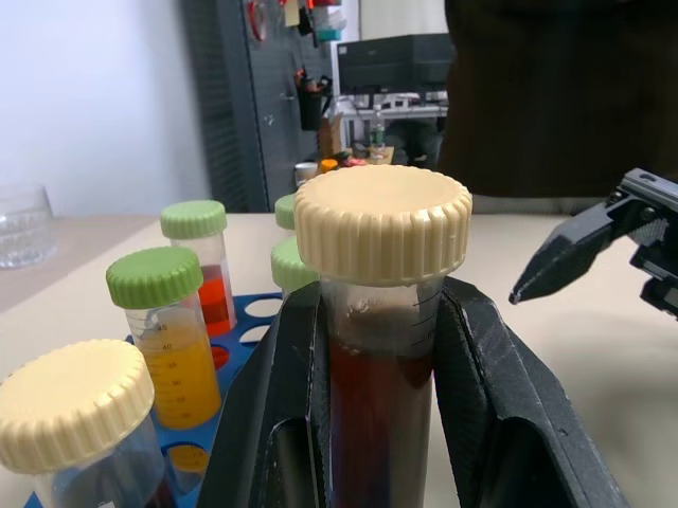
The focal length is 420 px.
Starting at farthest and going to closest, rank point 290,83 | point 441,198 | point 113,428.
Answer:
point 290,83
point 113,428
point 441,198

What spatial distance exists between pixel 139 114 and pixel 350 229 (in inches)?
37.61

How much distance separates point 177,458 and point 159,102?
3.057 ft

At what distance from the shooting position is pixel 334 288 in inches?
3.05

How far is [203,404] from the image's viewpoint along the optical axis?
0.178 metres

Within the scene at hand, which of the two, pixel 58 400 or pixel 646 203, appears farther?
pixel 646 203

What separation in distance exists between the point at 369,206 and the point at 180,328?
12.0 cm

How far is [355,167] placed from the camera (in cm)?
8.6

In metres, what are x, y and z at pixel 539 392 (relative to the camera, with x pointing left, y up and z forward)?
(-0.029, -0.020, 0.061)

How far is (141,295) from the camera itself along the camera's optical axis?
0.149 m

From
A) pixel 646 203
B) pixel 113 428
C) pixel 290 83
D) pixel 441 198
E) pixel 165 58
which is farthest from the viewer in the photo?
pixel 290 83

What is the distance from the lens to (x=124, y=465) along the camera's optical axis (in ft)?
0.318

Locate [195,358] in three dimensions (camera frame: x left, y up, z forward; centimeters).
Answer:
(5.8, -4.2, 17.0)

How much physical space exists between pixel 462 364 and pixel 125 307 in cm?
12.7

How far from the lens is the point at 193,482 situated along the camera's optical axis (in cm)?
16.8

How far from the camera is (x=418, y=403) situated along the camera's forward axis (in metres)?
0.087

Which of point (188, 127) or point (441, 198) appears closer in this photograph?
point (441, 198)

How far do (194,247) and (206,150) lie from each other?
0.998 metres

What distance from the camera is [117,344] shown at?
113mm

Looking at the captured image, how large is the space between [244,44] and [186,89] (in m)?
0.196

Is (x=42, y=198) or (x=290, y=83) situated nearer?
(x=42, y=198)

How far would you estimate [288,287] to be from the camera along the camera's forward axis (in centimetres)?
16.1

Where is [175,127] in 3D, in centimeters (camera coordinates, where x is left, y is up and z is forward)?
(39.0, 30.6, 99.2)
